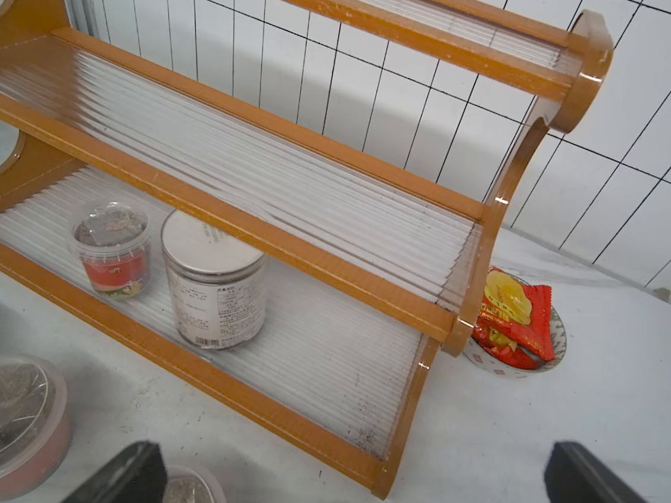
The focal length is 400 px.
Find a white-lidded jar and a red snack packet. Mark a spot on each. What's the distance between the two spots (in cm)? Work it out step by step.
White-lidded jar: pixel (214, 266), depth ≈ 30.0 cm
Red snack packet: pixel (515, 305), depth ≈ 41.4 cm
Gap in the image plane ≈ 27.6 cm
Depth gap = 41.4 − 30.0 = 11.4 cm
Distance = √(gap in the image plane² + depth gap²) = √(27.6² + 11.4²) = 29.9 cm
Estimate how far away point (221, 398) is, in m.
0.336
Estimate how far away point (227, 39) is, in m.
0.679
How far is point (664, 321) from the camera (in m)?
0.537
